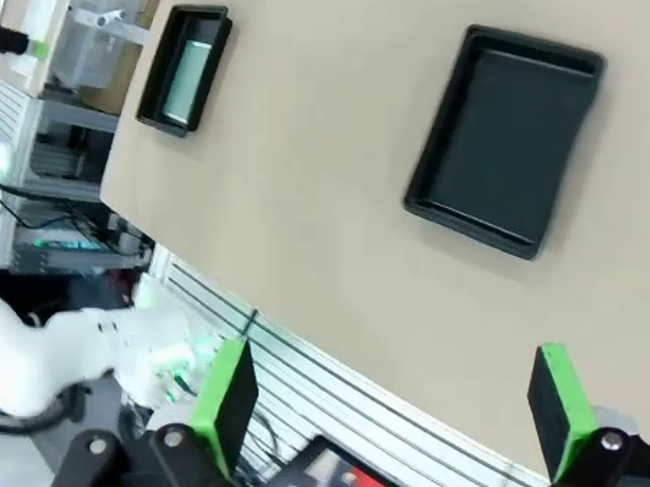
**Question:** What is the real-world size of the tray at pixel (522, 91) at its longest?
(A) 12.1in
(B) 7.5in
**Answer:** B

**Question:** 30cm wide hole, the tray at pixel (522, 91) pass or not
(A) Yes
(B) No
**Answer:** A

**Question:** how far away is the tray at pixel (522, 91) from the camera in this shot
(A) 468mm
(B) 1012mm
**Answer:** A

